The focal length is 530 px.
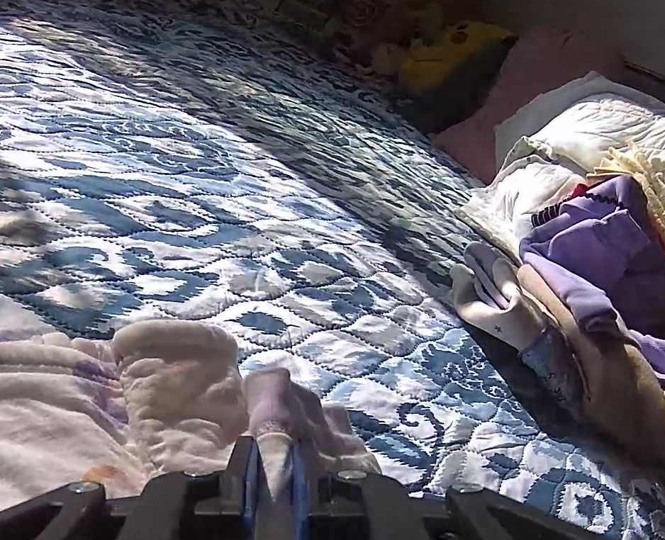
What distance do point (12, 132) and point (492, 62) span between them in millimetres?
1406

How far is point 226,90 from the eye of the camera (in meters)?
0.81

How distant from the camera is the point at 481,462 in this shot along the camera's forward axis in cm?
34.3

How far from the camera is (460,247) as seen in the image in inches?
28.06

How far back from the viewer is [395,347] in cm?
41.2

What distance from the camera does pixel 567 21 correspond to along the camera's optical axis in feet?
4.64

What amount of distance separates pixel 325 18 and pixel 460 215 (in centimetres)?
106.7

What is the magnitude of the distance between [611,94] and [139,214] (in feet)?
3.21

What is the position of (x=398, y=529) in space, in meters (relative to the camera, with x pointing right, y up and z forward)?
(0.011, -0.041, 0.076)

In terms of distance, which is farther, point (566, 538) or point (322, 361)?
point (322, 361)

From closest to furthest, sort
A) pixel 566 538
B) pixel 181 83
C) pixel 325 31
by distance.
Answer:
pixel 566 538 < pixel 181 83 < pixel 325 31

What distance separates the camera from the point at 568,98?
101.1cm

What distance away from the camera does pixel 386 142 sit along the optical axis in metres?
1.08

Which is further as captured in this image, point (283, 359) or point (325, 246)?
point (325, 246)

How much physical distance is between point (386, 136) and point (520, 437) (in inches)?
33.11

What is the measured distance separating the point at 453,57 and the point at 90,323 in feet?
5.08

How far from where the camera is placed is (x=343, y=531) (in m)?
0.09

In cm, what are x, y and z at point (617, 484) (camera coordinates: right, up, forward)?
(28.4, -19.7, 43.2)

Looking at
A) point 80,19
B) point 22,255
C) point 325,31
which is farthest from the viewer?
point 325,31

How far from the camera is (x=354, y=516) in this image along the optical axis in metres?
0.09

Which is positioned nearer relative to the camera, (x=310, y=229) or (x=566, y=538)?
(x=566, y=538)

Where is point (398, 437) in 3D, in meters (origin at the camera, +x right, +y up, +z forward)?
(0.043, -0.105, 0.322)

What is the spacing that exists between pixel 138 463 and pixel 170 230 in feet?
0.72
